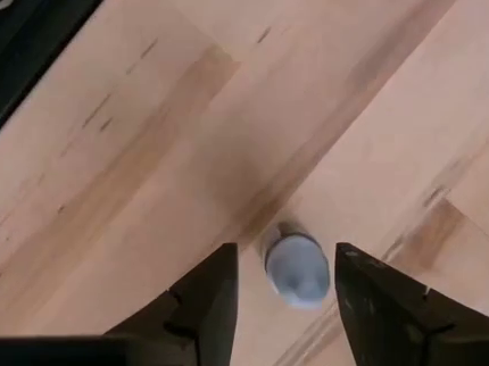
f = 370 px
- What's the left-right and up-down distance between where the gripper is pointing and the small bottle at (296, 261)?
- It needs 0.1 inches to the right and 0.2 inches down.
